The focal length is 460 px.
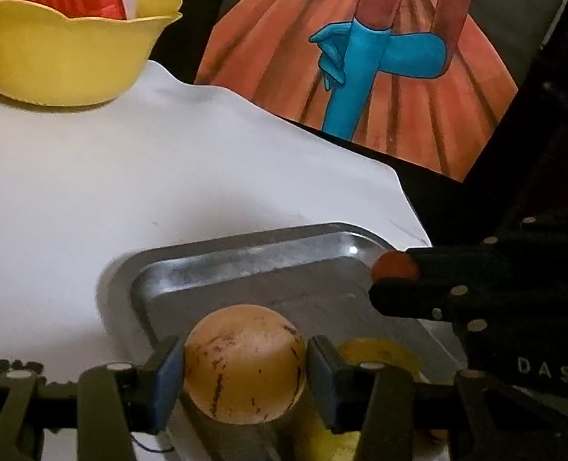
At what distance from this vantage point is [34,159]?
0.29m

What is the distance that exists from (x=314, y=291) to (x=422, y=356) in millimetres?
81

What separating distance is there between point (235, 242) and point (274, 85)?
0.56 meters

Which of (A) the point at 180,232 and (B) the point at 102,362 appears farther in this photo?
(A) the point at 180,232

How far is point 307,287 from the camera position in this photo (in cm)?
28.8

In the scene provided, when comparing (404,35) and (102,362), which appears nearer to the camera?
(102,362)

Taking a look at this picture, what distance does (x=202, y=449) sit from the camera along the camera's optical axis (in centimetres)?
16.2

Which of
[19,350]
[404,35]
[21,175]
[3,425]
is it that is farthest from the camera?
[404,35]

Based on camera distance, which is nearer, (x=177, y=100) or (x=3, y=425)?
(x=3, y=425)

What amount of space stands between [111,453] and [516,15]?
3.049ft

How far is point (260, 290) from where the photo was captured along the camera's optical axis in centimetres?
27.1

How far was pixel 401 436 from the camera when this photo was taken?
0.241ft

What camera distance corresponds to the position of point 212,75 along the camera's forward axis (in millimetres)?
744

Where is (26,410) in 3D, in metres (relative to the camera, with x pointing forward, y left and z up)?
(0.075, 0.050, -0.036)

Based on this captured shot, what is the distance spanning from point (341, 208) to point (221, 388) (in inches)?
11.20

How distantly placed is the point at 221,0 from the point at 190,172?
1.477ft

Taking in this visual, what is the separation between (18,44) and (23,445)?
0.31m

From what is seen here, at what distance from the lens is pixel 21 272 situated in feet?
0.68

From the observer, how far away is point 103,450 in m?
0.07

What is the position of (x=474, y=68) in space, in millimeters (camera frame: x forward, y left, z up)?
(787, -370, 307)

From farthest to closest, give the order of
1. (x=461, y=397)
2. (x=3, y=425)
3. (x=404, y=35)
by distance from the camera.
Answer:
(x=404, y=35) > (x=461, y=397) > (x=3, y=425)

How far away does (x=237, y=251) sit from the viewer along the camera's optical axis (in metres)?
0.27

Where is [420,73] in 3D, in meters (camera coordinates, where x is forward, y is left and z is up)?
(0.782, -0.254, 0.287)
